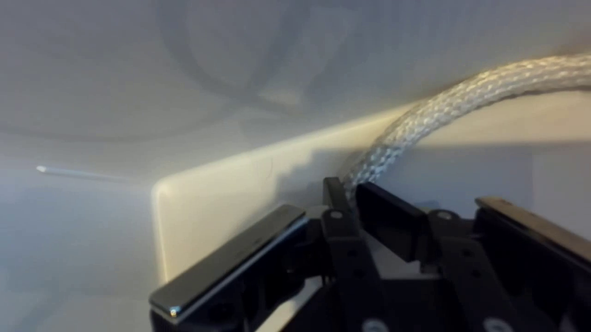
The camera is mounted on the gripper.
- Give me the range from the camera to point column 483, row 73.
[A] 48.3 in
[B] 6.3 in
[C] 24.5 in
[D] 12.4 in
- B
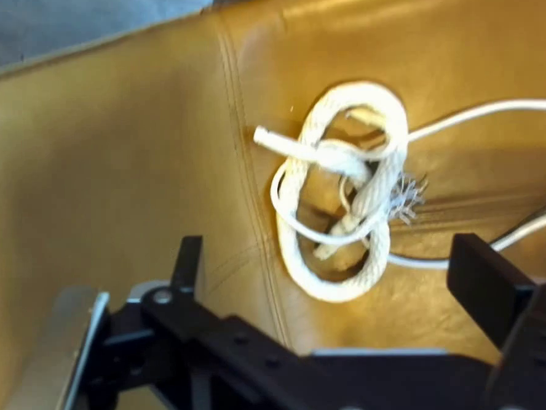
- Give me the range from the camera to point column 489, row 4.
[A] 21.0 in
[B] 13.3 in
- B
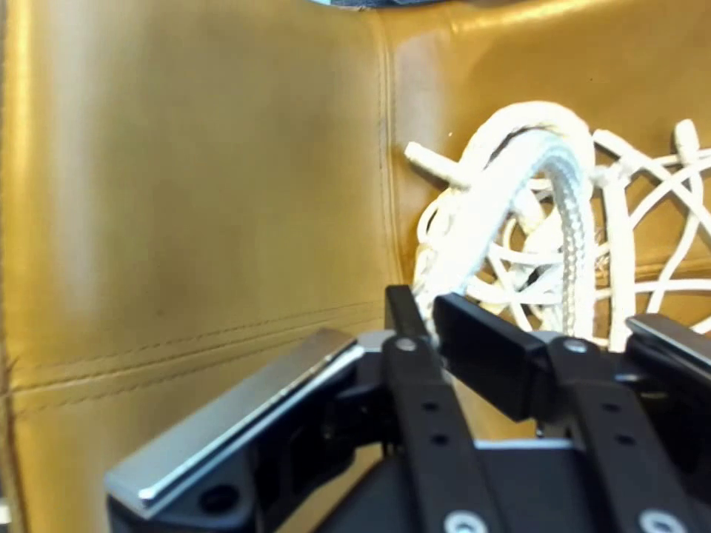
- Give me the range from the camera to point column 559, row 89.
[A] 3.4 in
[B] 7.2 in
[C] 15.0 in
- C
